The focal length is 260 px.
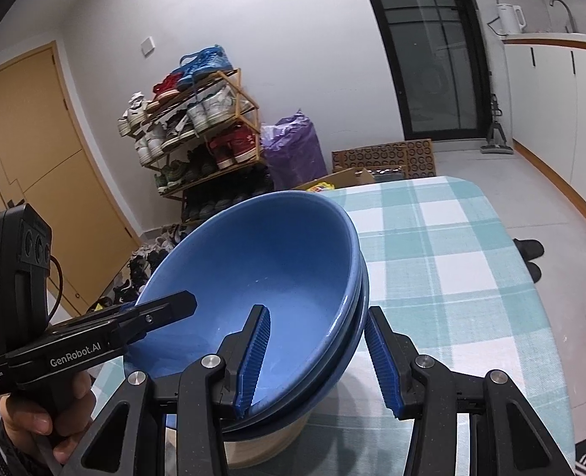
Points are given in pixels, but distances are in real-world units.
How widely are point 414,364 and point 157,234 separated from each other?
7.526ft

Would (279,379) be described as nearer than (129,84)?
Yes

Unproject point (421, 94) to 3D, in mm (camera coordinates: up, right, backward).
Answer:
(1026, 872, -1452)

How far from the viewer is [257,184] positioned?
4.163 feet

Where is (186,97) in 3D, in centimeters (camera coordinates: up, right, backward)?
(68.1, -52.7, -104.4)

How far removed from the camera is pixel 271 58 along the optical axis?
1010 millimetres

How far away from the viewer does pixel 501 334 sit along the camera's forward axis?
198 millimetres

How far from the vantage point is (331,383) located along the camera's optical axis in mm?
95

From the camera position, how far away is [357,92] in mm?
1027

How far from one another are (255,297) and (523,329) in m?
0.290

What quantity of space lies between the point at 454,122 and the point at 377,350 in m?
2.016

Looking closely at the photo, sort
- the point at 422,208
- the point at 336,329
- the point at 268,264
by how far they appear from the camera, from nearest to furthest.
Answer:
the point at 336,329 → the point at 268,264 → the point at 422,208

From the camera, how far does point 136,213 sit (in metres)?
1.956

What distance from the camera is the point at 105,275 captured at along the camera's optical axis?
1.677 metres

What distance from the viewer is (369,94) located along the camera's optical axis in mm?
1020

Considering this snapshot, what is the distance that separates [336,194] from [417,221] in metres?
0.220

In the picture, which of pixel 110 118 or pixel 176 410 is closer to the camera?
pixel 176 410

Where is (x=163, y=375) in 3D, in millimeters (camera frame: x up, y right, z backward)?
(-91, -90, -142)

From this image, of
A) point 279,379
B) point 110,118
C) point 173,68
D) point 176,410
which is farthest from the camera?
point 110,118

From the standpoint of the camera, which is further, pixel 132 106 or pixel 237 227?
pixel 132 106

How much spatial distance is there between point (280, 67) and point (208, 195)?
78.1cm

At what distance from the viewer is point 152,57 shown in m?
1.090

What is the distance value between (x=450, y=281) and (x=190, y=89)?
1.153 meters
